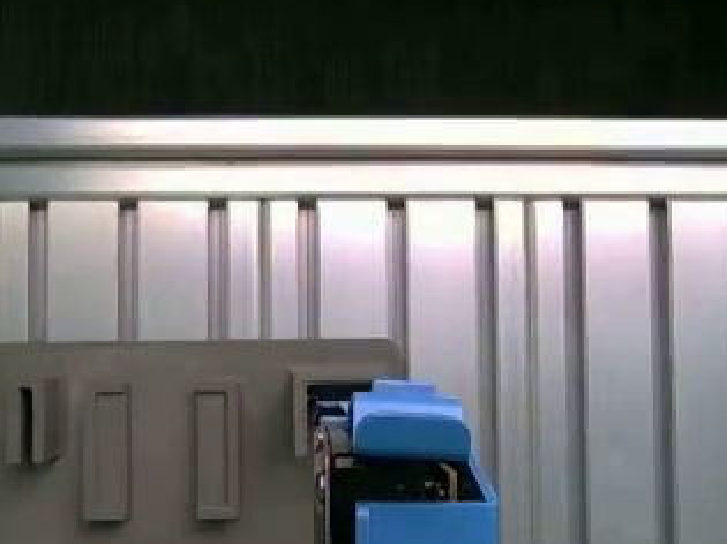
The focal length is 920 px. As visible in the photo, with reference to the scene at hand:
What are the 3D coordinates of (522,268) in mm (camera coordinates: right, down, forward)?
(72, -1, 417)

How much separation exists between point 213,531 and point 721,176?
10.94 inches

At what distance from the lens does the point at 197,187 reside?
1.336 feet

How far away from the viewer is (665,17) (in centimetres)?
131.9

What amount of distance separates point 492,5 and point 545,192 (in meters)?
0.95

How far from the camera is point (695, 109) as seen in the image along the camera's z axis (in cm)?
130.9

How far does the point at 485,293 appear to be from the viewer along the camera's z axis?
416 mm

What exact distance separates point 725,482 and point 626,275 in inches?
4.10

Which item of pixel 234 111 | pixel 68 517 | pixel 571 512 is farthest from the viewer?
pixel 234 111

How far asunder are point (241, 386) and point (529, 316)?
5.23 inches

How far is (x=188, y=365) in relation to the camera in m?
0.39

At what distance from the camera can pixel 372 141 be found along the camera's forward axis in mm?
413

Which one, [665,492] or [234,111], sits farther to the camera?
[234,111]

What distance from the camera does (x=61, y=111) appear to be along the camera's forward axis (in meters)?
1.24

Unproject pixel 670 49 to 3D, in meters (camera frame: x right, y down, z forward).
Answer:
(0.431, -0.312, 1.314)

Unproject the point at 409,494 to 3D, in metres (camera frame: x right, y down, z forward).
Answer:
(0.007, 0.032, 0.131)

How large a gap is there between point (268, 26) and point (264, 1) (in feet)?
0.12

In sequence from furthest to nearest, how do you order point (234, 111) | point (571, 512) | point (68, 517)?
point (234, 111) > point (571, 512) > point (68, 517)

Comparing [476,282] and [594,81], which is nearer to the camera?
[476,282]

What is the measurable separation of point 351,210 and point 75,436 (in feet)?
0.51

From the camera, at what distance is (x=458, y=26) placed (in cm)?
129.4

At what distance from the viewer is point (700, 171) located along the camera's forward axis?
16.69 inches

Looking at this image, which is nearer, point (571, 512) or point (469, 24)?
point (571, 512)
